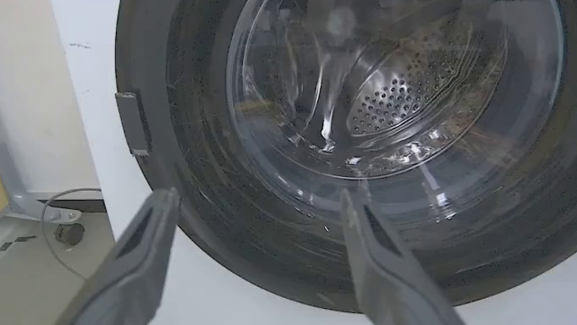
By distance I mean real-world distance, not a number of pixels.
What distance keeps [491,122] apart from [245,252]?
290 mm

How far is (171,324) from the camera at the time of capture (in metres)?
0.538

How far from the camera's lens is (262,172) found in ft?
1.478

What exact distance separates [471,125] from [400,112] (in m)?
0.075

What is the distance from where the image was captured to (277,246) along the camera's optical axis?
1.445 feet

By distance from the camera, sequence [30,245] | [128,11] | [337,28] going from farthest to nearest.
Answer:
[30,245]
[337,28]
[128,11]

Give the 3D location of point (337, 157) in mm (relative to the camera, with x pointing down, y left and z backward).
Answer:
(-5, -53, -467)

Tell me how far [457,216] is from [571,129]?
0.129 metres

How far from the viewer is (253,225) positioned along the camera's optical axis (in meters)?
0.434

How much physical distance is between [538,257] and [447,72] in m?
0.205

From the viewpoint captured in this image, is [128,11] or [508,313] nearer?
[128,11]

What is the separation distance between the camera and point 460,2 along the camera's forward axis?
384 mm

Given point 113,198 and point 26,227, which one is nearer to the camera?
point 113,198

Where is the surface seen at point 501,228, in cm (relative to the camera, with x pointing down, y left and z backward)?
(6.6, -20.9, -41.5)

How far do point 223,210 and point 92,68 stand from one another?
0.617 feet

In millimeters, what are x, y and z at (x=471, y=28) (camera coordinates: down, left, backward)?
(-126, -171, -397)

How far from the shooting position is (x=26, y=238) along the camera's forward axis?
102.8 cm

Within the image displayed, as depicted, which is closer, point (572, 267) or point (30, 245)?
point (572, 267)

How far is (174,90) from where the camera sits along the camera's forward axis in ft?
1.228

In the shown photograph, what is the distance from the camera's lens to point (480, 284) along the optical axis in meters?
0.432

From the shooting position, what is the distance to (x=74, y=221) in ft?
3.297

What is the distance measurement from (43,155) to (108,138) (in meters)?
0.762

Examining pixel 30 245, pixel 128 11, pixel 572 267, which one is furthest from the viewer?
pixel 30 245
